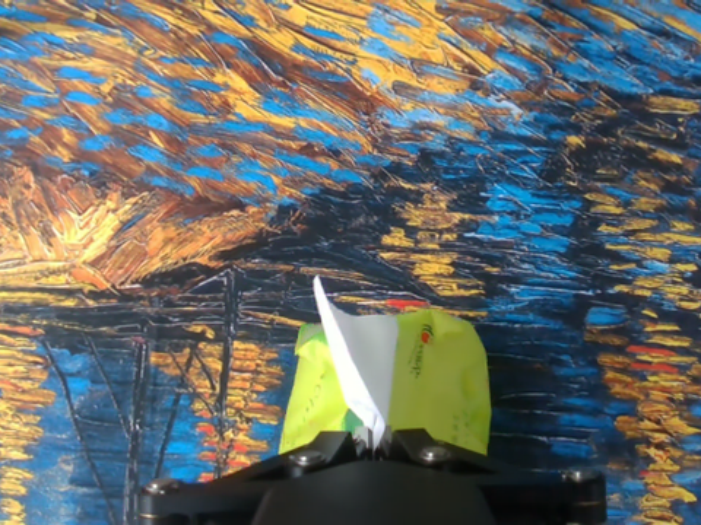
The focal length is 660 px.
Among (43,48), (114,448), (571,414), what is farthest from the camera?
(43,48)

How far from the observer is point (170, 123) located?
41.4 cm

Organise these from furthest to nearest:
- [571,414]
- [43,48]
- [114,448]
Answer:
[43,48]
[114,448]
[571,414]

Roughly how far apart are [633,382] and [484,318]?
0.09 meters

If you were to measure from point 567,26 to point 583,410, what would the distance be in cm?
23.0

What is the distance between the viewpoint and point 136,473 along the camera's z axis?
38.9 centimetres

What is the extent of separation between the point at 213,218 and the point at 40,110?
131mm

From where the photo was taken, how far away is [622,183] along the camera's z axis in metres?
0.38

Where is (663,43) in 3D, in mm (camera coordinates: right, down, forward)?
(189, -133, 391)

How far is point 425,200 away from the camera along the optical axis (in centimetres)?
39.2

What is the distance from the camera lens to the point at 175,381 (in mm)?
393

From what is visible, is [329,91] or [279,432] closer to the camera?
[279,432]

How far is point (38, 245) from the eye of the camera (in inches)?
16.23

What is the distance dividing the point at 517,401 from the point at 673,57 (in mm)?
227

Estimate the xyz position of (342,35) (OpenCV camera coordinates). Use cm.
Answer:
(-0.5, -14.1, 41.1)

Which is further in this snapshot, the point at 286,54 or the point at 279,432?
the point at 286,54

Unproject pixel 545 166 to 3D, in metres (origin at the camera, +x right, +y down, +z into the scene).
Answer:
(0.116, -0.057, 0.386)

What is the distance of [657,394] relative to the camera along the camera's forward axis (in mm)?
365

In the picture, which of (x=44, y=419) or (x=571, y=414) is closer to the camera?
(x=571, y=414)

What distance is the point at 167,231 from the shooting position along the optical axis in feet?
1.33

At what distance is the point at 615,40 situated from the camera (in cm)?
39.4

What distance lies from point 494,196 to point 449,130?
49 millimetres

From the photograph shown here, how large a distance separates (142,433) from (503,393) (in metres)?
0.21
